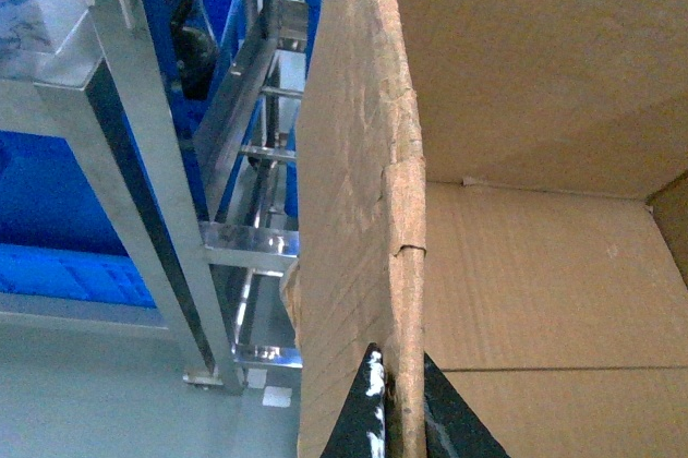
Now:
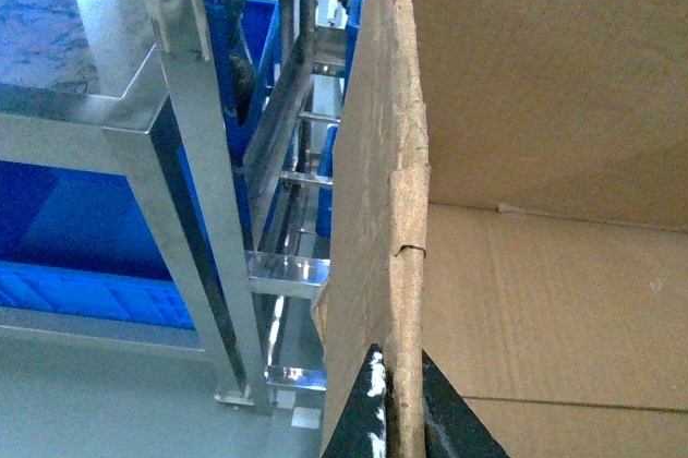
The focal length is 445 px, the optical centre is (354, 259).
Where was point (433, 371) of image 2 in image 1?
on the gripper
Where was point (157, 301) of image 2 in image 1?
[116, 278]
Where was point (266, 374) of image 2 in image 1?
[233, 352]
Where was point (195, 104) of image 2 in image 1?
[133, 59]
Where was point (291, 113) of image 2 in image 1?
[253, 88]
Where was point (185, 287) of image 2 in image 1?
[141, 261]
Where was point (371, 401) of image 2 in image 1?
on the gripper
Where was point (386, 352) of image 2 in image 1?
on the gripper
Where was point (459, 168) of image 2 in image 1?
hidden
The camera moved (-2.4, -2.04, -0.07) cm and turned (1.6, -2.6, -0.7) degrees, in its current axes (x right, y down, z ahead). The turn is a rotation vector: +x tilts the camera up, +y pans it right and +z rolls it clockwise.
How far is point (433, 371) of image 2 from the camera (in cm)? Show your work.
Same point in image 1: it moves with the camera, so can't triangulate
Depth by eye ~ 8.3 cm
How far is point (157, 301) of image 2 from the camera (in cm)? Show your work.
Same point in image 1: (116, 278)
Lens distortion: small
With the camera's turn undone = (116, 278) rotated by (-1.6, 2.6, 0.7) degrees = (141, 287)
Shift in x = 141 - 157 = -16 px
Pixels from centre = 141 - 354 = -213 px
Depth = (focal length * move right - pixels from centre * move ahead) / shift = (445 * (-2.4) - (-213) * (-0.07)) / (-16) = (-1068 - 14.91) / (-16) = -1082.91 / (-16) = 67.7 cm
